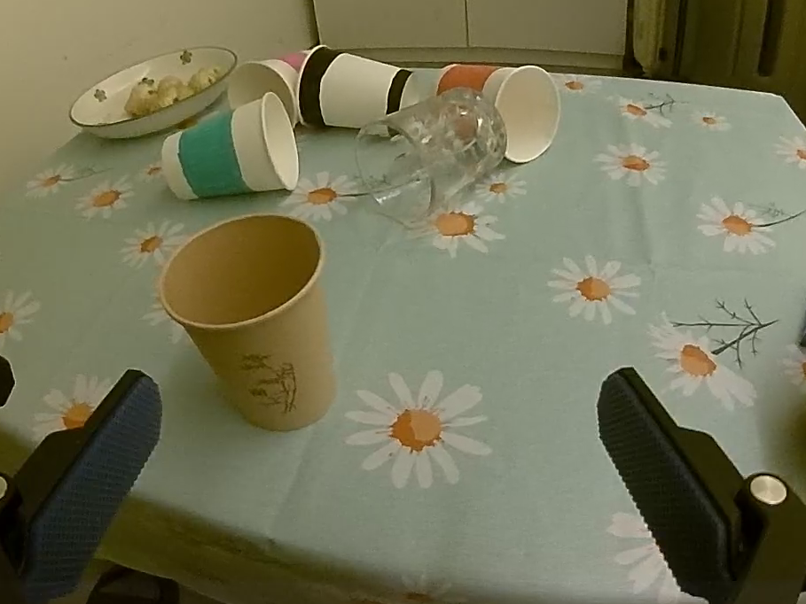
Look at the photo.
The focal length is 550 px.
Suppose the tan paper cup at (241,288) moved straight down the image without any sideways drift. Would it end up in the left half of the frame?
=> Yes.
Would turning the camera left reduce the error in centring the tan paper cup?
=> Yes.
